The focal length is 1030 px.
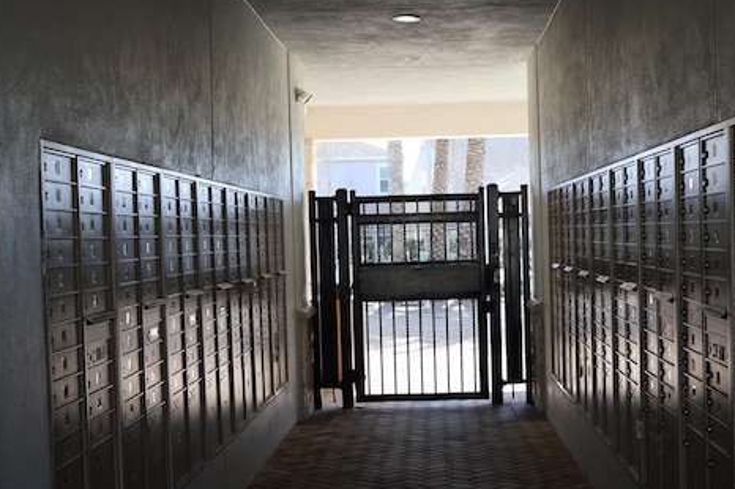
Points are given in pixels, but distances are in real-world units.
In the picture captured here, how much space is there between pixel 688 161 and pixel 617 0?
152 cm

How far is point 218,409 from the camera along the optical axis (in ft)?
17.6

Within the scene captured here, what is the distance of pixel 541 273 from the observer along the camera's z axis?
810 centimetres

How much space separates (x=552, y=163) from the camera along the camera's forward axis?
7.20 metres

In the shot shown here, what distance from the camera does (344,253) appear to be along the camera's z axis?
882cm

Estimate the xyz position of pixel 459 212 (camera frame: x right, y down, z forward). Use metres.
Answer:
(0.79, -0.28, 8.79)

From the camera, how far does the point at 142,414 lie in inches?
157

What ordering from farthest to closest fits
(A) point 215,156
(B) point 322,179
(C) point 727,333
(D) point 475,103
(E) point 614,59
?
(B) point 322,179 > (D) point 475,103 > (A) point 215,156 > (E) point 614,59 > (C) point 727,333

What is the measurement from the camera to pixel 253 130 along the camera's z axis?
6.74 metres

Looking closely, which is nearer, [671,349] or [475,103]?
[671,349]

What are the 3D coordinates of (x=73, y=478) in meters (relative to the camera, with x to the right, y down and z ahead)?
(-0.91, 0.72, 3.22)

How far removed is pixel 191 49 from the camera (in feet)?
16.5

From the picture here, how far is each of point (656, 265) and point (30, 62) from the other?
2277mm

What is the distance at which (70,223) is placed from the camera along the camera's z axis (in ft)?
10.7

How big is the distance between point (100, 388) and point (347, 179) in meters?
29.1

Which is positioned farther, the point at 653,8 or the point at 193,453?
the point at 193,453

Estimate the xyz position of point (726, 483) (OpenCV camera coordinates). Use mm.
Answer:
(1057, 705, 2978)

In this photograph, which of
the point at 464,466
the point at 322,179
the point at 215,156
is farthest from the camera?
the point at 322,179

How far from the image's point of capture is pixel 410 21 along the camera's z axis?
7160mm

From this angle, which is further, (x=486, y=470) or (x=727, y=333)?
(x=486, y=470)

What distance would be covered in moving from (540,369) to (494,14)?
3.03m

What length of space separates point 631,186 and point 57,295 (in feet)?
7.69

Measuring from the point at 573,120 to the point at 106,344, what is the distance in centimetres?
348
